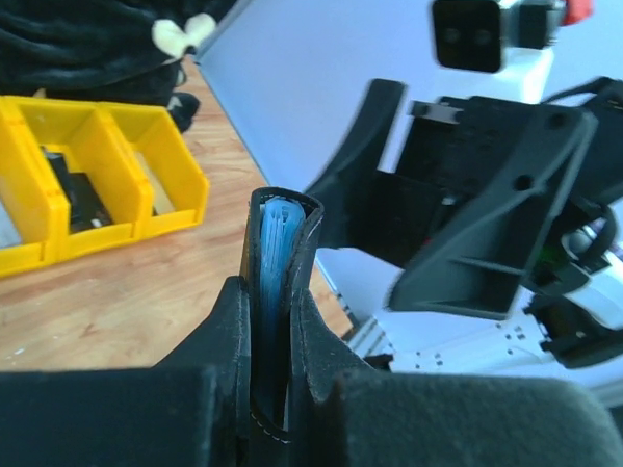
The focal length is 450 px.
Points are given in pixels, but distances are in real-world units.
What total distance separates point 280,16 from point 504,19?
809 mm

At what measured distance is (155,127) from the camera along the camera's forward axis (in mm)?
654

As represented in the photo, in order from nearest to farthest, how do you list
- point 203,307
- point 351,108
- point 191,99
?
1. point 203,307
2. point 191,99
3. point 351,108

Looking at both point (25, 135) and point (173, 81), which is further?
point (173, 81)

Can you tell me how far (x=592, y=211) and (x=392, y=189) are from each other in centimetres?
13.6

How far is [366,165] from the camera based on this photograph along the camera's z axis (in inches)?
9.85

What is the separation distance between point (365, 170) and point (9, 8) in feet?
1.531

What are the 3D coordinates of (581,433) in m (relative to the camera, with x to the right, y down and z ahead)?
(0.019, 0.014, 0.033)

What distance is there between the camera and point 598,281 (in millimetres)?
404

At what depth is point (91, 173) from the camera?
0.563 m

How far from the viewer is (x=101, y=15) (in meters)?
0.489

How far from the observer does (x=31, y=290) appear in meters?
0.447

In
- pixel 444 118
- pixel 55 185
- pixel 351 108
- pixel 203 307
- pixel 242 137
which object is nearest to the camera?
pixel 444 118

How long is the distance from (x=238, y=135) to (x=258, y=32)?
23.4cm

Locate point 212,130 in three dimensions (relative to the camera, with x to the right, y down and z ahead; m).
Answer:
(-0.196, -0.202, 0.871)

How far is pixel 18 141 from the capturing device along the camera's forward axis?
0.434 metres

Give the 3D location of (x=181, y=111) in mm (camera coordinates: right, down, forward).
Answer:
(-228, -212, 765)

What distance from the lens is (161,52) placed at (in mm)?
538

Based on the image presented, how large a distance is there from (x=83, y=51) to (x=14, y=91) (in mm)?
91

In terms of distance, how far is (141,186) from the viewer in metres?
0.538

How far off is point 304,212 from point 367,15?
81.6 cm

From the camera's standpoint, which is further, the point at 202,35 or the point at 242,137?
the point at 242,137
